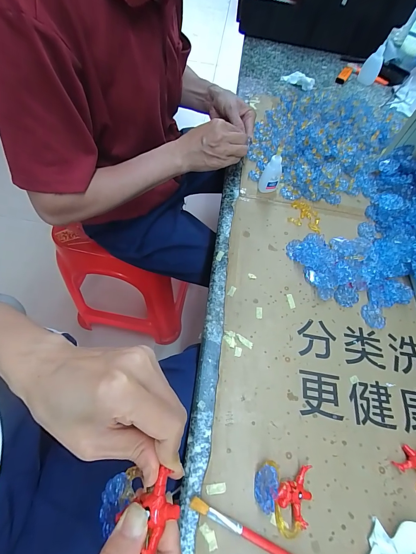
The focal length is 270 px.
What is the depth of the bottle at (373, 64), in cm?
70.0
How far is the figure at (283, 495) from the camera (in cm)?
25.6
